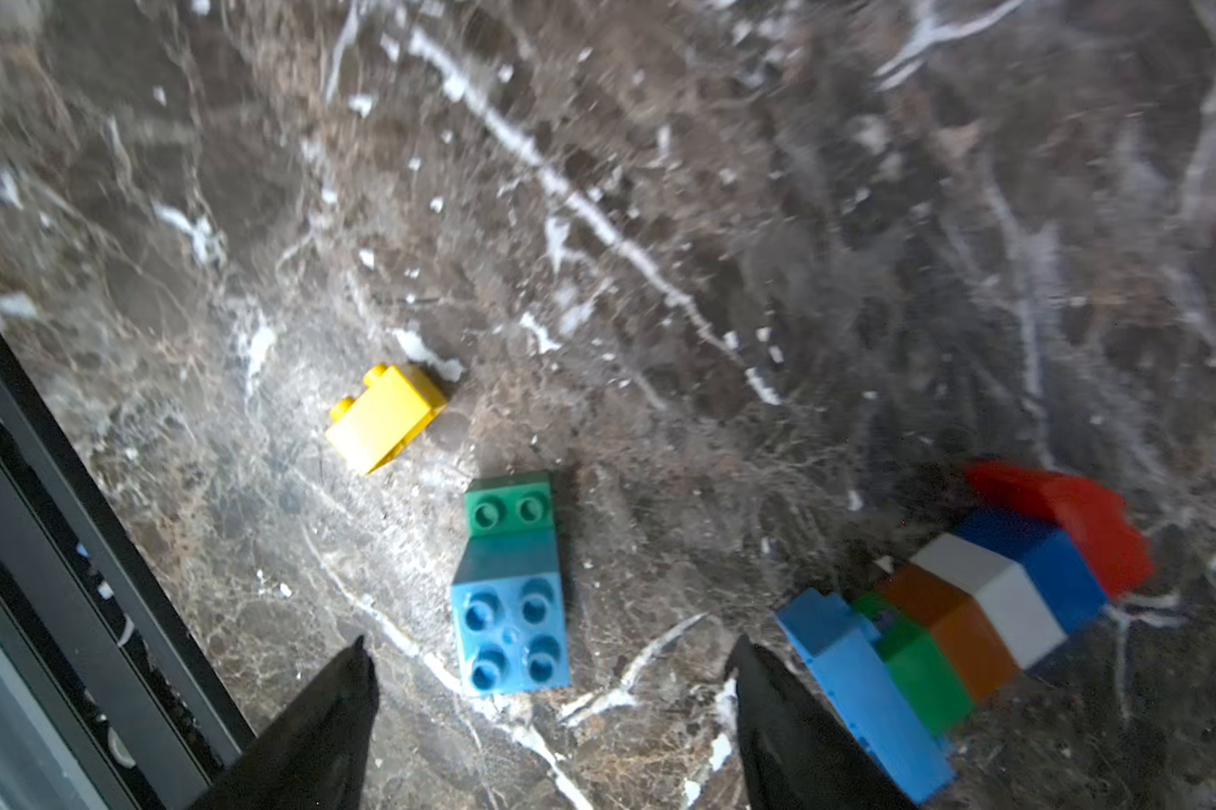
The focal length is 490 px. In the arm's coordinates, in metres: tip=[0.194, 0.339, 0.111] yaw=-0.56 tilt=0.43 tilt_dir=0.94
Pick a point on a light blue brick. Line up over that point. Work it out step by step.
Light blue brick: at (513, 636)
Going straight down, the gripper lands at: (546, 559)
Gap right in the picture ≈ -0.009 m
Gap up in the picture ≈ -0.019 m
Picture right, in the arm's axes = (cos(yaw), sin(yaw)) = (cos(-0.56), sin(-0.56)) = (0.847, -0.531)
Picture up, in the arm's axes = (-sin(yaw), cos(yaw)) = (0.531, 0.847)
Move = gap right × picture right + gap up × picture up = -0.009 × (0.847, -0.531) + (-0.019) × (0.531, 0.847) = (-0.018, -0.011) m
New position = tip + move = (0.194, 0.339) + (-0.018, -0.011) = (0.176, 0.328) m
Length of the move = √((-0.018)² + (-0.011)²) = 0.021 m
Lined up before the move (within 0.02 m)? 0.021 ≥ 0.02, so no
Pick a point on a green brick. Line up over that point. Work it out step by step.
Green brick: at (511, 513)
Going straight down, the gripper lands at: (546, 559)
Gap right in the picture ≈ -0.012 m
Gap up in the picture ≈ 0.004 m
Picture right, in the arm's axes = (cos(yaw), sin(yaw)) = (cos(-0.56), sin(-0.56)) = (0.847, -0.531)
Picture up, in the arm's axes = (-sin(yaw), cos(yaw)) = (0.531, 0.847)
Move = gap right × picture right + gap up × picture up = -0.012 × (0.847, -0.531) + 0.004 × (0.531, 0.847) = (-0.008, 0.010) m
New position = tip + move = (0.194, 0.339) + (-0.008, 0.010) = (0.186, 0.349) m
Length of the move = √((-0.008)² + 0.010²) = 0.013 m
Lined up before the move (within 0.02 m)? 0.013 < 0.02, so yes
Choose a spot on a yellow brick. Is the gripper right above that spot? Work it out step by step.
Yellow brick: at (384, 416)
Going straight down, the gripper lands at: (546, 559)
Gap right in the picture ≈ -0.054 m
Gap up in the picture ≈ 0.037 m
Picture right, in the arm's axes = (cos(yaw), sin(yaw)) = (cos(-0.56), sin(-0.56)) = (0.847, -0.531)
Picture up, in the arm's axes = (-sin(yaw), cos(yaw)) = (0.531, 0.847)
Move = gap right × picture right + gap up × picture up = -0.054 × (0.847, -0.531) + 0.037 × (0.531, 0.847) = (-0.026, 0.060) m
New position = tip + move = (0.194, 0.339) + (-0.026, 0.060) = (0.168, 0.399) m
Length of the move = √((-0.026)² + 0.060²) = 0.065 m
Lined up (within 0.02 m)? 0.065 ≥ 0.02, so no
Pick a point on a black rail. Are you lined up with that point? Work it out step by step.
Black rail: at (28, 463)
Going straight down, the gripper lands at: (546, 559)
Gap right in the picture ≈ -0.204 m
Gap up in the picture ≈ 0.016 m
Picture right, in the arm's axes = (cos(yaw), sin(yaw)) = (cos(-0.56), sin(-0.56)) = (0.847, -0.531)
Picture up, in the arm's axes = (-sin(yaw), cos(yaw)) = (0.531, 0.847)
Move = gap right × picture right + gap up × picture up = -0.204 × (0.847, -0.531) + 0.016 × (0.531, 0.847) = (-0.164, 0.122) m
New position = tip + move = (0.194, 0.339) + (-0.164, 0.122) = (0.030, 0.461) m
Length of the move = √((-0.164)² + 0.122²) = 0.204 m
Lined up (within 0.02 m)? 0.204 ≥ 0.02, so no
